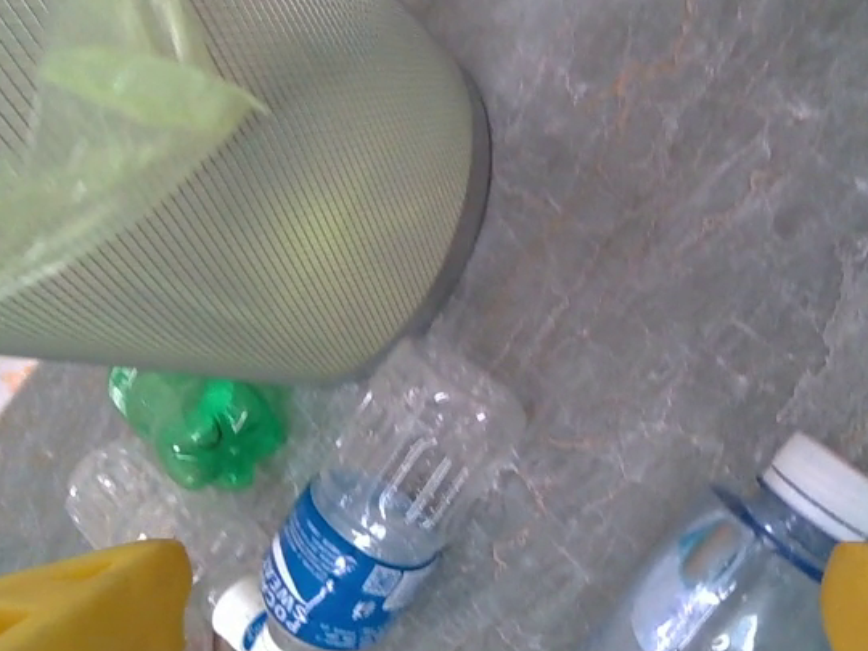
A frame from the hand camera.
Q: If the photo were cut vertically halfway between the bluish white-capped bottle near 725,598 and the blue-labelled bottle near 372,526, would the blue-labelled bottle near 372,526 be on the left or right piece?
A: left
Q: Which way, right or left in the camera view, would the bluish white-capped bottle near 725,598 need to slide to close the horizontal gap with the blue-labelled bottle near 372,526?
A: left
